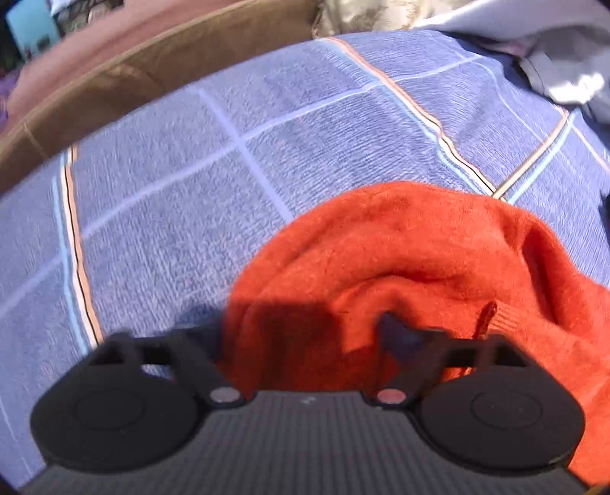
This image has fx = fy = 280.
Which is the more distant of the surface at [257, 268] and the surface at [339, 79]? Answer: The surface at [339, 79].
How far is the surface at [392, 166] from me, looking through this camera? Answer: 16.5 centimeters.
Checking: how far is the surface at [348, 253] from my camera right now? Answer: 12.9 centimeters.
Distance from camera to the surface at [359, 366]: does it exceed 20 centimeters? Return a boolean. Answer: False
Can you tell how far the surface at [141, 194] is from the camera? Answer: 15.1 centimeters.
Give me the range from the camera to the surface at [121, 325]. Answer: 12.3 centimeters.
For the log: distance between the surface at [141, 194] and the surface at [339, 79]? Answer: 16.8 centimeters.
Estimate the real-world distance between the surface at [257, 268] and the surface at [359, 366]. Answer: 6.6 centimeters.
